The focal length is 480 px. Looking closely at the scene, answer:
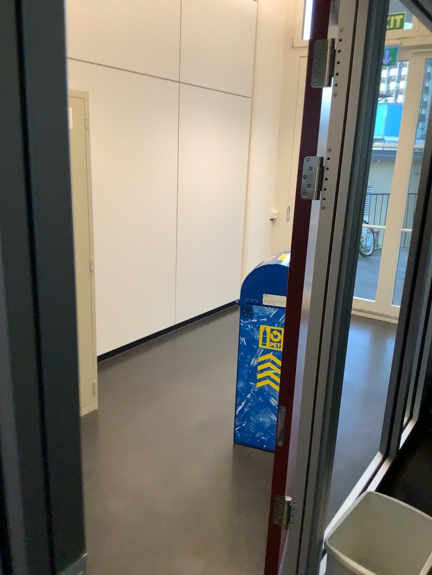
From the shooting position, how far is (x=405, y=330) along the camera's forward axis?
237 centimetres

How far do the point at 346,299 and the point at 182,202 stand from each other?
294cm

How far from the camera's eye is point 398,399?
7.93ft

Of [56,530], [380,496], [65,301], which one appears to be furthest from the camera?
[380,496]

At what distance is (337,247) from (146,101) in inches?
106

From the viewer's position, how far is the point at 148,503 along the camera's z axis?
87.5 inches

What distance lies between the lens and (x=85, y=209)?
2.65m

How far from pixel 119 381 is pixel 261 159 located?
110 inches

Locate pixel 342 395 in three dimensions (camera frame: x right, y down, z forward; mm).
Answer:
(903, 814, 3408)

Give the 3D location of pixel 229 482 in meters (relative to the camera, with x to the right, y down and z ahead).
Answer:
(0.07, 1.01, 2.40)

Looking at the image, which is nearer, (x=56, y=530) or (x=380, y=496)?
(x=56, y=530)

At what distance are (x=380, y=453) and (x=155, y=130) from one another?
275 cm

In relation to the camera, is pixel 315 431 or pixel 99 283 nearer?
pixel 315 431

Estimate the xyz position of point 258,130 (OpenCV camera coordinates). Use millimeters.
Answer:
(444, -1537, 4871)

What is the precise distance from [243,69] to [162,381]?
299 cm

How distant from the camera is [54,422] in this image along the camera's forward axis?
592mm

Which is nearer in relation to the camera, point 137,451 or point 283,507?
point 283,507

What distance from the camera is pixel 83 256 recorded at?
2.63 metres

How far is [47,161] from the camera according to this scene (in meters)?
0.51

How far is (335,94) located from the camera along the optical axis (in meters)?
1.27

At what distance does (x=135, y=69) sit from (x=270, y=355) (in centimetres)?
229

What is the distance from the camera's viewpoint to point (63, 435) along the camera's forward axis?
0.61 m

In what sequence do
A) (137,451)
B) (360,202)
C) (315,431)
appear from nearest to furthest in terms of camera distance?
(360,202), (315,431), (137,451)
